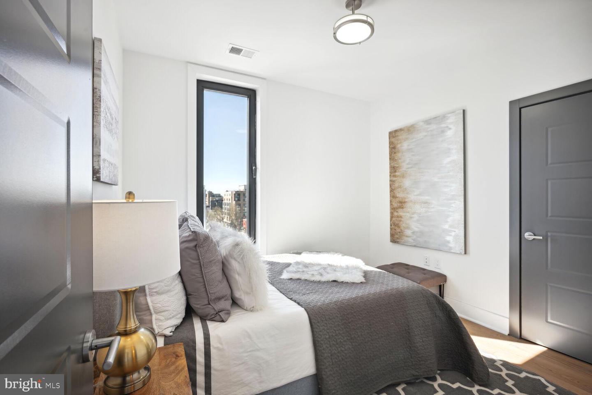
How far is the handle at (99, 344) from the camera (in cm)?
53.5
